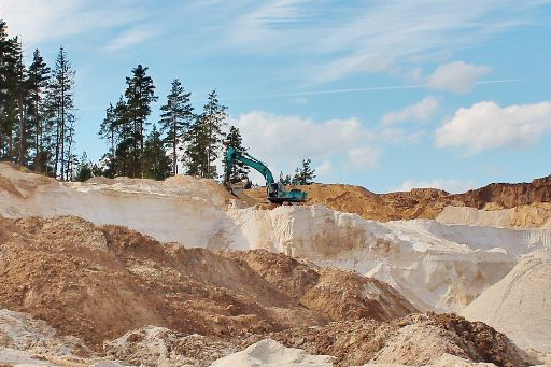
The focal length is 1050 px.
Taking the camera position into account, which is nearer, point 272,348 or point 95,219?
point 272,348

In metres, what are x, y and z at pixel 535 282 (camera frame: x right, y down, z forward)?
(8.87, 3.41, 36.69)

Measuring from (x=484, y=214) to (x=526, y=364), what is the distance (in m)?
47.7

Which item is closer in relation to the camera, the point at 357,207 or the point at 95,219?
the point at 95,219

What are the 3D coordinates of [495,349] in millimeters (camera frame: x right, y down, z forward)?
(4519, 3425, 21980)

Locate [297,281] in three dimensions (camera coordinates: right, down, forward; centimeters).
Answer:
(90, 411, 4421)

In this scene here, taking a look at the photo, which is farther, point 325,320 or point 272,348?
point 325,320

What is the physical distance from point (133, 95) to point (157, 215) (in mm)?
22168

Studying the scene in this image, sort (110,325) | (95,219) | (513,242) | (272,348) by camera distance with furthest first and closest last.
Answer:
(513,242) → (95,219) → (110,325) → (272,348)

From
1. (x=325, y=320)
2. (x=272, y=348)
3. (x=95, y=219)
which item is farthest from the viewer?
(x=95, y=219)

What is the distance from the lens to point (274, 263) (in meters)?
45.0

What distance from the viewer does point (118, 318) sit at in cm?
3223

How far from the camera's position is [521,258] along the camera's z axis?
41.7 m

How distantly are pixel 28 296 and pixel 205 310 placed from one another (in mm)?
5829

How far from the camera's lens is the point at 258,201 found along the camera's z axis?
196ft

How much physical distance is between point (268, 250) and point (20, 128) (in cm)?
2130

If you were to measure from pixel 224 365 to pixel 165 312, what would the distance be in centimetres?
840

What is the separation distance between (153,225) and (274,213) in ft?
20.4

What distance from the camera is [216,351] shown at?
29.2m

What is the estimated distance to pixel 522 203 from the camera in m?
75.2

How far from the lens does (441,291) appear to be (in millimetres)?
50135

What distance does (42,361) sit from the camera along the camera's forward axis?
27.2 m

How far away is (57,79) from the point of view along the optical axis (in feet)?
233
